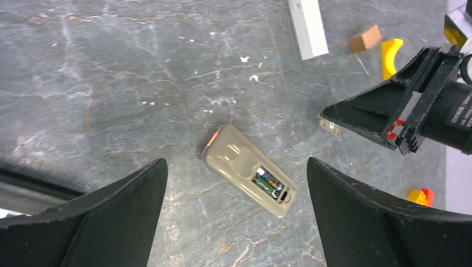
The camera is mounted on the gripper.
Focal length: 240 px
1. Of the green battery seen at x=261, y=182 and the brown block seen at x=366, y=38, which is a longer way from the camera? Answer in a sentence.
Of the two, the green battery seen at x=261, y=182 and the brown block seen at x=366, y=38, the farther is the brown block.
2. the brown block seen at x=366, y=38 broader than 0.058 metres
No
3. Longest side of the brown block seen at x=366, y=38 — how long? (in m) Answer in a sentence.
In the real world, the longest dimension of the brown block seen at x=366, y=38 is about 0.054 metres.
4. Report the point-to-point distance between the brown block seen at x=366, y=38 and the green battery seen at x=261, y=182. (in m) Answer in a sentence.
The straight-line distance between the brown block seen at x=366, y=38 and the green battery seen at x=261, y=182 is 0.281 metres.
